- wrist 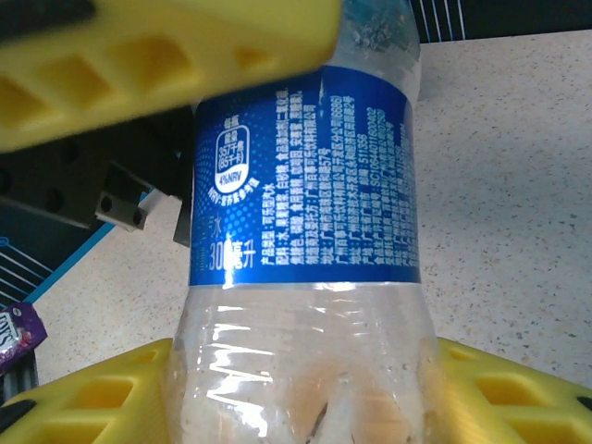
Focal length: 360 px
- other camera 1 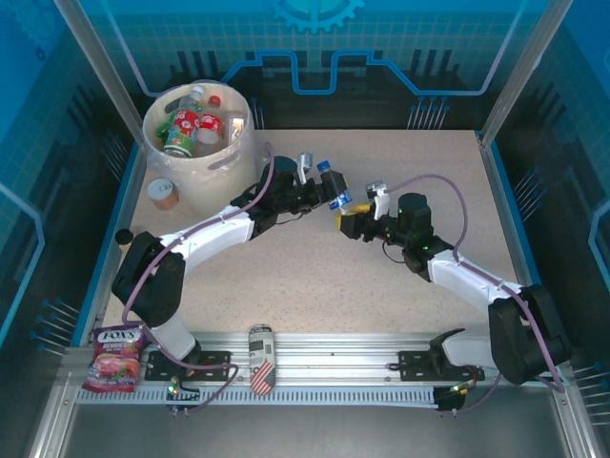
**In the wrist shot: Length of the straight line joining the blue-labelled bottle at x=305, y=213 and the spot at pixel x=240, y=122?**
0.024 metres.

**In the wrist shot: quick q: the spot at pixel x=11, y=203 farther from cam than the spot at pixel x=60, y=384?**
Yes.

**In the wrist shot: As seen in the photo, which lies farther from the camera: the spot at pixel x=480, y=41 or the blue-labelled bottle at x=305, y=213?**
The spot at pixel x=480, y=41.

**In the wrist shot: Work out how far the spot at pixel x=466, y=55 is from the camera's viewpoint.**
0.470 metres.

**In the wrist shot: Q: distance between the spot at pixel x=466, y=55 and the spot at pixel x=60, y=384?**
0.545 metres.

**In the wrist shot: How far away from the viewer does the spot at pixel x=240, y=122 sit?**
0.076 metres.

